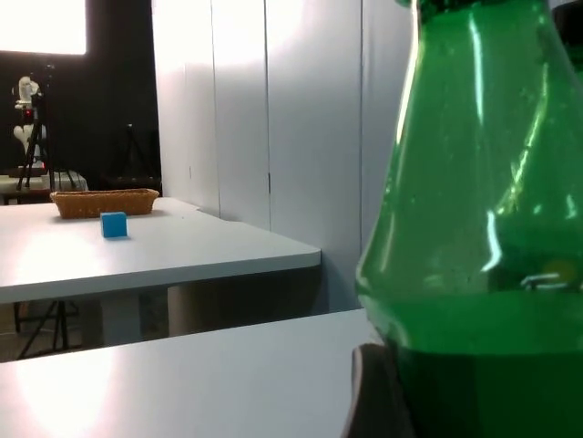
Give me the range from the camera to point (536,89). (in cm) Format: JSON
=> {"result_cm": 9.1}
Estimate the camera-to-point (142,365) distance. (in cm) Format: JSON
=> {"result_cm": 50.1}
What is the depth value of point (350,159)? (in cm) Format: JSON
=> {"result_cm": 88.3}
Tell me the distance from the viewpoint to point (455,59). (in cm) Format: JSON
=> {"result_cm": 9.5}
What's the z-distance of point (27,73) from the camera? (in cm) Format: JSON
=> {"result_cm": 370.7}
